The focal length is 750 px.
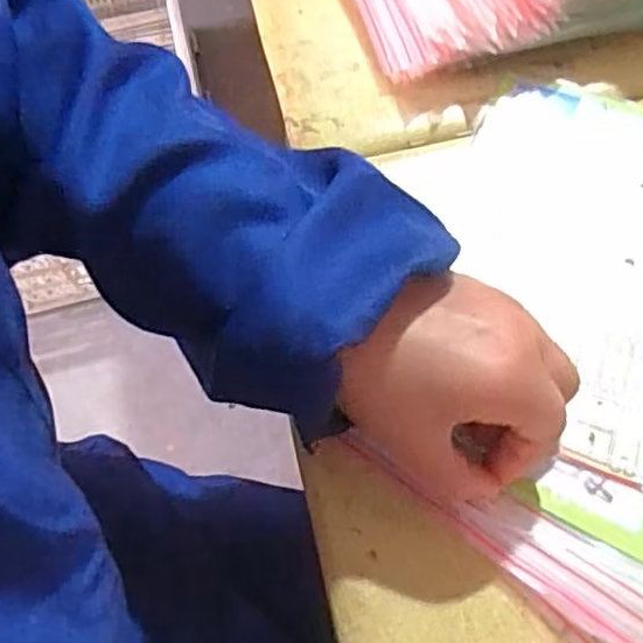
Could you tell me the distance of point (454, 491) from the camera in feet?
1.094

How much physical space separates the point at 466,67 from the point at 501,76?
23 millimetres

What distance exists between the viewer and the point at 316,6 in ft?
1.661

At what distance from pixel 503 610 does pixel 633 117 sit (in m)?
0.294

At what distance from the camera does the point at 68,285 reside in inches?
47.68

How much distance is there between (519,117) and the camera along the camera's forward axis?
17.79 inches

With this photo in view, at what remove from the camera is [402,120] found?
0.464 m

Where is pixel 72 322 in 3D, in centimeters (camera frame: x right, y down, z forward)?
(-38.9, -0.7, 121.3)

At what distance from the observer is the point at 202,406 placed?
1.149 m

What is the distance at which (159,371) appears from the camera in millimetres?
1170

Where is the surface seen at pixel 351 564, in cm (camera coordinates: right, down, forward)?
(1.5, 10.6, 35.2)

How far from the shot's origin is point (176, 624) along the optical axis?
46.5 cm

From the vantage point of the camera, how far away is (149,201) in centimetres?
30.3

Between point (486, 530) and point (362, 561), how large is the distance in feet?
0.188

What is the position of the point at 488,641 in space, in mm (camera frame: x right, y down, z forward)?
(72, 134, 336)
